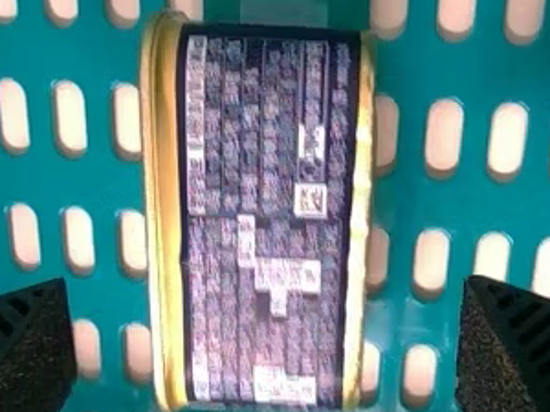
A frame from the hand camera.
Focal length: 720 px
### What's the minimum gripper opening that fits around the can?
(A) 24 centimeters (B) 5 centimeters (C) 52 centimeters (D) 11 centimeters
B

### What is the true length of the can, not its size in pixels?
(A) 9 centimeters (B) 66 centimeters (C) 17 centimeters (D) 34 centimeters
A

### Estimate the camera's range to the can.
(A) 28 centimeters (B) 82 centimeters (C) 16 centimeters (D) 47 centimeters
C

